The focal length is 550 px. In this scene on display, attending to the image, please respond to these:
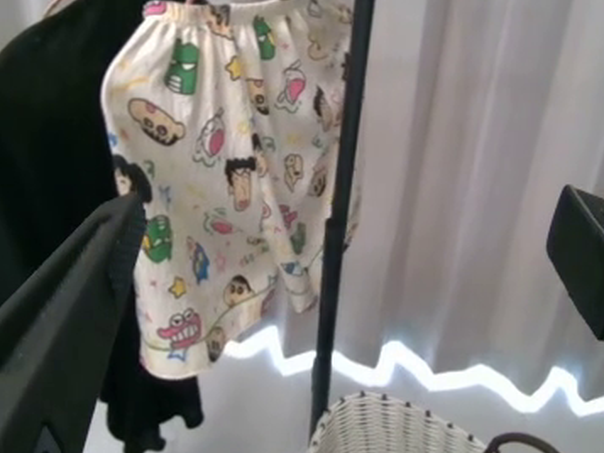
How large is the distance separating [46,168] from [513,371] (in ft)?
3.957

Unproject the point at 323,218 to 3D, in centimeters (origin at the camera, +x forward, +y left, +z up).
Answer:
(71.3, -2.9, 1.0)

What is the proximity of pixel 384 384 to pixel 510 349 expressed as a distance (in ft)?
1.072

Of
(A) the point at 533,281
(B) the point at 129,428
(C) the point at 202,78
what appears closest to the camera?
(C) the point at 202,78

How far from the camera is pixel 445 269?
1.272 m

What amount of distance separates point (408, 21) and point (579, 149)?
40.5 centimetres

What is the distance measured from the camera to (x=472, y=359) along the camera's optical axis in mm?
1428

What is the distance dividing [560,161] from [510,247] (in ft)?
0.777

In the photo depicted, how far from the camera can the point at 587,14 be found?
0.906m

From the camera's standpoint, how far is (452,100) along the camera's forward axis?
3.392 ft

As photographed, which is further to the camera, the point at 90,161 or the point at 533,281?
the point at 533,281

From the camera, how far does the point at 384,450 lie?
34.96 inches

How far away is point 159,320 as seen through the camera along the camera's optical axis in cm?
65.1

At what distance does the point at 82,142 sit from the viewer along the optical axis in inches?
23.78

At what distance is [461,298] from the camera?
1.298m

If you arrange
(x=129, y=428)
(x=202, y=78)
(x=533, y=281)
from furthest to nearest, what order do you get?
(x=533, y=281)
(x=129, y=428)
(x=202, y=78)

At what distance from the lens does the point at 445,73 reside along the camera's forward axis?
3.316 feet

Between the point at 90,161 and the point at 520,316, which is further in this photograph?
the point at 520,316

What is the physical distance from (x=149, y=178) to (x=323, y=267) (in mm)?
256

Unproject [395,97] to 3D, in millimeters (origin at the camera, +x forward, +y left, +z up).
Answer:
(1028, -177, 244)

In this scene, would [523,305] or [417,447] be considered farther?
[523,305]

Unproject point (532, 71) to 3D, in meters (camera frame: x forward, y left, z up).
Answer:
(0.972, -0.415, 0.279)

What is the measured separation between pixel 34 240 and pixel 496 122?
82.2 cm
